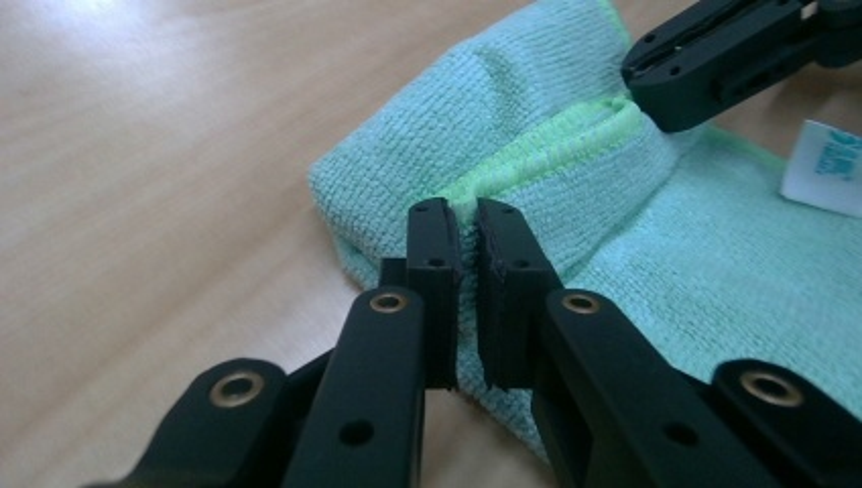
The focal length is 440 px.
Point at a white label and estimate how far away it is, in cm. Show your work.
Location: (826, 169)
Opposite edges: (819, 206), (839, 131)
Apparent size = sqrt((839 - 819)^2 + (206 - 131)^2) = 78 px
Physical size ≈ 2.1 cm
Distance from the camera = focal length * physical size / apparent size = 440 * 2.1 / 78 = 11.8 cm
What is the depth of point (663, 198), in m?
0.132
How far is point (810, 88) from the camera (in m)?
0.172
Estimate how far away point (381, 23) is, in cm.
17.8
